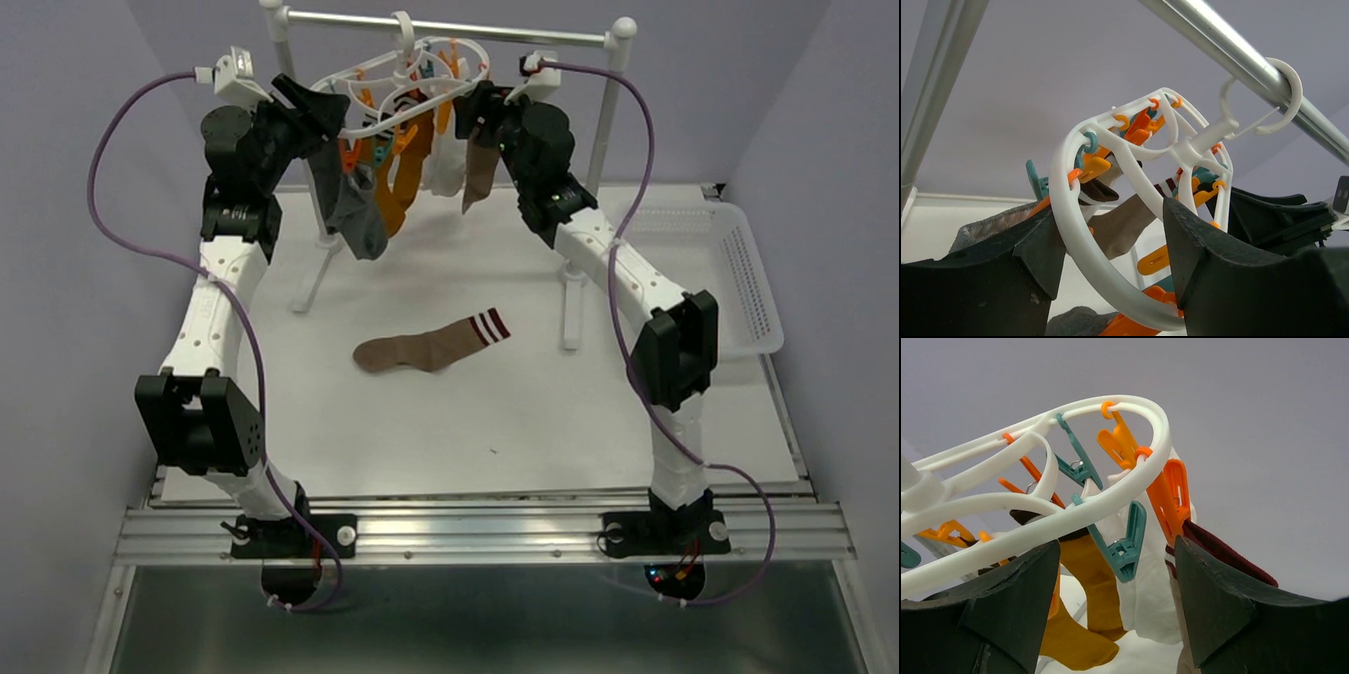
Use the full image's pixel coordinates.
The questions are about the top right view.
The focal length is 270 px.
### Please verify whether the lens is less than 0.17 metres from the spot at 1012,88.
Nope

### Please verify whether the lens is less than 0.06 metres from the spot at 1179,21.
Nope

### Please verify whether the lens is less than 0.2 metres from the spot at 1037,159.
Nope

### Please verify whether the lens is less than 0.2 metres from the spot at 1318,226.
Nope

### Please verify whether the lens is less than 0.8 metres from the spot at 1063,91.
Yep

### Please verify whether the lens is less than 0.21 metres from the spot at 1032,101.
Nope

